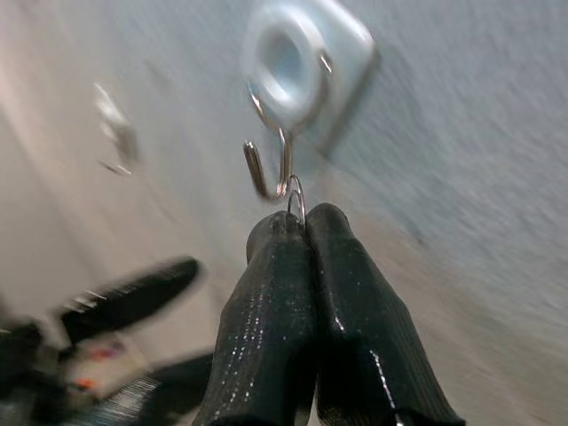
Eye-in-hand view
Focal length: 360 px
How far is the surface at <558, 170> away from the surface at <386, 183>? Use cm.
It comes to 4.4 centimeters.
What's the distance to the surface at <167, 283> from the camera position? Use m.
Roughly 0.214 meters.
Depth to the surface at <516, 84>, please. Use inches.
The surface at <516, 84> sits about 2.8 inches away.
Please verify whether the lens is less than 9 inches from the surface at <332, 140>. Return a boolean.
True
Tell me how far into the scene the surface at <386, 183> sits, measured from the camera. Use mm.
109 millimeters from the camera.
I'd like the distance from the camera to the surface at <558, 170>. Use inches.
It's 2.9 inches away.
